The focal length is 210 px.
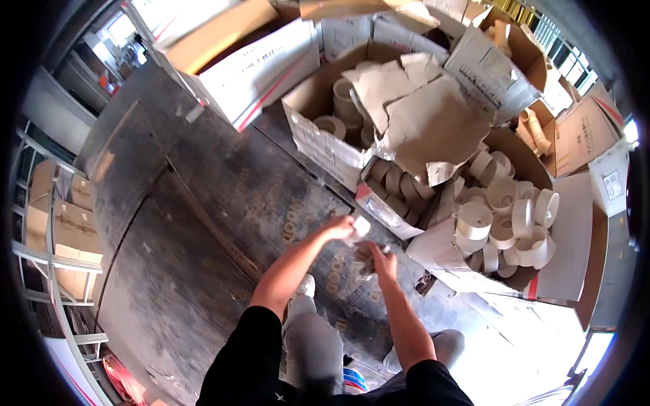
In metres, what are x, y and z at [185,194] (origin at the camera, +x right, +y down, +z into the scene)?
(-0.768, -0.023, 0.951)

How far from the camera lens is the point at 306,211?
893mm

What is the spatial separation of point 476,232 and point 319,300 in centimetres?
63.8

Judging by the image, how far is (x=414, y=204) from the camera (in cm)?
70.4

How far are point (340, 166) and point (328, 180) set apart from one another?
0.643 feet

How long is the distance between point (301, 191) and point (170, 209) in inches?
30.04

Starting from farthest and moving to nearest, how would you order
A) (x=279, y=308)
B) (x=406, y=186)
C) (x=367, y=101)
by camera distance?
(x=406, y=186) → (x=367, y=101) → (x=279, y=308)

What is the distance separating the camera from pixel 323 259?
32.63 inches

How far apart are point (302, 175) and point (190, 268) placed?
0.733 m

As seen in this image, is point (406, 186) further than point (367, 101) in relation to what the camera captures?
Yes

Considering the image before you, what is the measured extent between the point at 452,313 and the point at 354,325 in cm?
44.6

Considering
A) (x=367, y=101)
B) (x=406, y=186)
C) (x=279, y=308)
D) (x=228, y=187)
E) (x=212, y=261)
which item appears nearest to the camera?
(x=279, y=308)

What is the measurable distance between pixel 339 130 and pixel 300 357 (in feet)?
2.643

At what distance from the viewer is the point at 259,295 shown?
360mm

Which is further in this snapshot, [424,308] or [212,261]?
[212,261]

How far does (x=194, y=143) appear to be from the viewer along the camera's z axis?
1.021 m

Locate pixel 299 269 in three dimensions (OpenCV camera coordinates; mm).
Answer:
(-57, 153, 433)

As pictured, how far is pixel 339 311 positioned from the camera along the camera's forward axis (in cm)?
76.1

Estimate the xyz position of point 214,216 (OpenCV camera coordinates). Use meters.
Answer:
(-0.543, 0.084, 0.911)

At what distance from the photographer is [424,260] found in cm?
69.8

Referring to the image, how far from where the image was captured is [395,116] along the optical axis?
0.552 metres

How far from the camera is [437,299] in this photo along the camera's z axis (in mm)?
728

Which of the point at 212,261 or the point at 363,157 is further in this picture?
the point at 212,261
